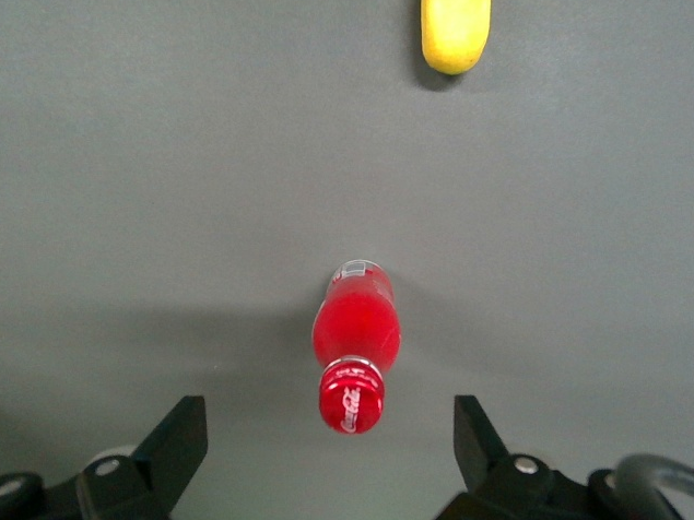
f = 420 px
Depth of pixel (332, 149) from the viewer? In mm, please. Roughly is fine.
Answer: 336 mm
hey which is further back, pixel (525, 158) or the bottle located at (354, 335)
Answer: Pixel (525, 158)
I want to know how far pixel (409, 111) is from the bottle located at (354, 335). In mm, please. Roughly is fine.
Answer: 200 mm
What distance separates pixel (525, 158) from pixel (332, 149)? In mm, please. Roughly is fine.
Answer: 154 mm
